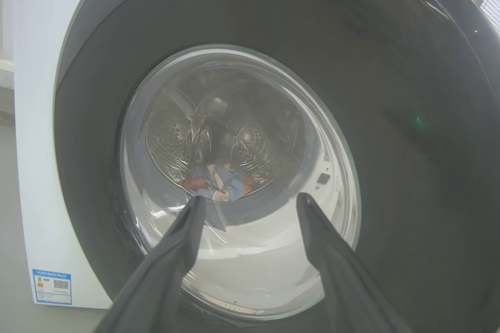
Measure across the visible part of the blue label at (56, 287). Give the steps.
Real span ~ 6.9 cm
Edge pixels: (34, 286), (70, 288)
Span in the image = sqrt((70 - 34)**2 + (288 - 286)**2) = 36 px
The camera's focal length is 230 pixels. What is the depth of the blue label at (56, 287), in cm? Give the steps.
Distance = focal length * real span / span in the image = 230 * 6.9 / 36 = 44.1 cm
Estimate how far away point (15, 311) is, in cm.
43.2
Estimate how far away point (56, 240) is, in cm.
38.3
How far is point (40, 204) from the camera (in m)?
0.35
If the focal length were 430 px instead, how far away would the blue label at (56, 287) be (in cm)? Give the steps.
Distance = focal length * real span / span in the image = 430 * 6.9 / 36 = 82.4 cm
